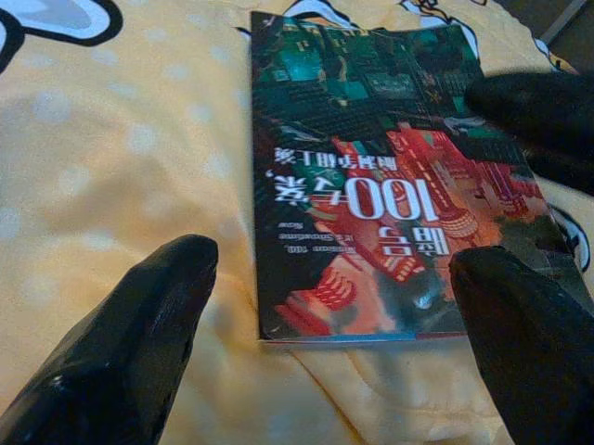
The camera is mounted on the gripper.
Please tell me the depth of the point at (380, 82) as seen from the camera. Roughly is fine. Spell it out.
twenty-three centimetres
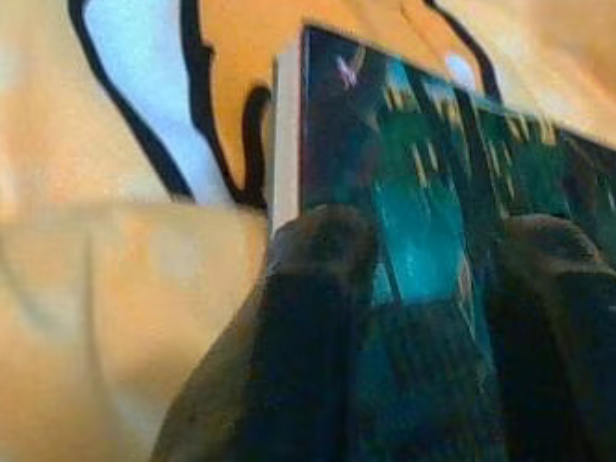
Please tell me the depth of the point at (138, 88) as seen from the camera. Roughly is fine. Spell it out.
eighteen centimetres
